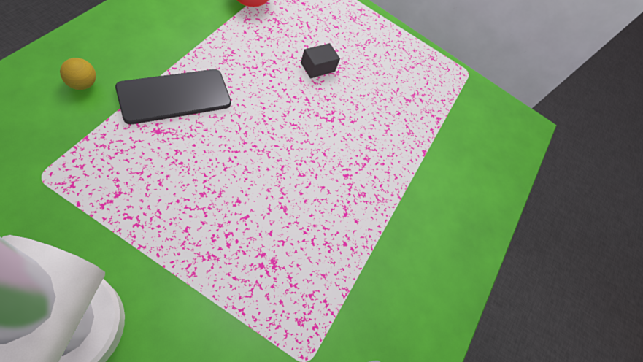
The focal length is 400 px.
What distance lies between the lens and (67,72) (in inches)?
19.67

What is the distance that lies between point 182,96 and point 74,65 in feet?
0.43

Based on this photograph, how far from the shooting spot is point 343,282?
501 mm

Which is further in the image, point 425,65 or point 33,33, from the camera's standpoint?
point 33,33

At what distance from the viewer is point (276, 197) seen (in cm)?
53.0

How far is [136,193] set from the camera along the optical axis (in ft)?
1.60

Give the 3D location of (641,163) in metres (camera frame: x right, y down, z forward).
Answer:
(1.511, -0.081, 1.899)

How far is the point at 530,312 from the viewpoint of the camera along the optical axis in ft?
4.61

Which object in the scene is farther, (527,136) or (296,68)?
(527,136)

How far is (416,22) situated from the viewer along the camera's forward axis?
100.7 centimetres

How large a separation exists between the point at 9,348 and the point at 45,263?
0.06 m

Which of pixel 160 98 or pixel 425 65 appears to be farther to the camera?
pixel 425 65

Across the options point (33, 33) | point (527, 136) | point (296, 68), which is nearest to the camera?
point (296, 68)

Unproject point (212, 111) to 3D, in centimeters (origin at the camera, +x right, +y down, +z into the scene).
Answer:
(-15.4, -9.8, 56.6)

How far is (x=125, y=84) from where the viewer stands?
54.2 cm

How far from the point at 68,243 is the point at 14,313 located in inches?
8.37

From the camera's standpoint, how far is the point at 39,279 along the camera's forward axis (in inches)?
10.85

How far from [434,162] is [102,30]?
52.9cm

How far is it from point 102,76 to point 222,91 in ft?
0.52

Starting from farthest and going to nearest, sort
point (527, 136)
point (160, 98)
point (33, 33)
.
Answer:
point (33, 33), point (527, 136), point (160, 98)

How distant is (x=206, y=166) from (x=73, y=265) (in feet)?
0.78

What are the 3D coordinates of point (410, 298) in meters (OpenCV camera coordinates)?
(0.114, 0.149, 0.513)

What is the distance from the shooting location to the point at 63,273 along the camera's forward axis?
302 mm
